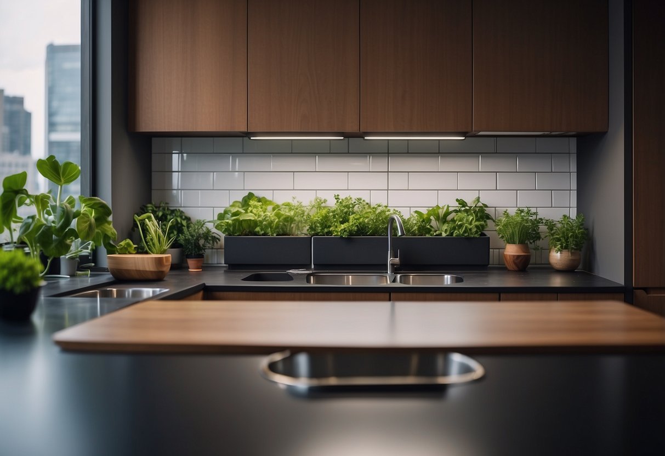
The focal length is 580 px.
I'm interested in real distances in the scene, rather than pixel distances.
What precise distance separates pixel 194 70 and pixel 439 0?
127 centimetres

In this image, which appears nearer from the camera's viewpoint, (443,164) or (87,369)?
(87,369)

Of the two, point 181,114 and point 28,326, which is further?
point 181,114

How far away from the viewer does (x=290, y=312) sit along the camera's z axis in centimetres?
150

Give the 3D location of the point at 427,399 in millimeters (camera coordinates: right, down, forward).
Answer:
(142, 257, 861)

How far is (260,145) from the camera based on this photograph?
325cm

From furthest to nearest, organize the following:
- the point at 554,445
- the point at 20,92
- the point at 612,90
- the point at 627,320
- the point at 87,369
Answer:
the point at 612,90 → the point at 20,92 → the point at 627,320 → the point at 87,369 → the point at 554,445

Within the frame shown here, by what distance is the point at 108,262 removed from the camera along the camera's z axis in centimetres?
250

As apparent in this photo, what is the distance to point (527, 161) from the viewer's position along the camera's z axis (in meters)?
3.23

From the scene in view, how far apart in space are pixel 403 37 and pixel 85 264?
1951 mm

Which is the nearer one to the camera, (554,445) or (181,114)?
(554,445)

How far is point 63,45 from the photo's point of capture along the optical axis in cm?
272

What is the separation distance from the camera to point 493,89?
2830 millimetres

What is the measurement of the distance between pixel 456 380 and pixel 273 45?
2.30 metres

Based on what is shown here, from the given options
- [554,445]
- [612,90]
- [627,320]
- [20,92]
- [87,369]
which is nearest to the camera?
[554,445]

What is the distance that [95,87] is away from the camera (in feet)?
9.33

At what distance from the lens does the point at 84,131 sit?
9.35ft

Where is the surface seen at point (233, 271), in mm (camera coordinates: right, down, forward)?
(-516, 224, 2988)

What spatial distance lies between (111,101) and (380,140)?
55.6 inches

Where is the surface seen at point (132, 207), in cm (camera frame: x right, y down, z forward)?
(-107, -11, 308)

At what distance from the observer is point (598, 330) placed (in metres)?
1.24

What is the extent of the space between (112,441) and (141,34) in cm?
261

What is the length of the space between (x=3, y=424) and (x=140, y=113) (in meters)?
2.38
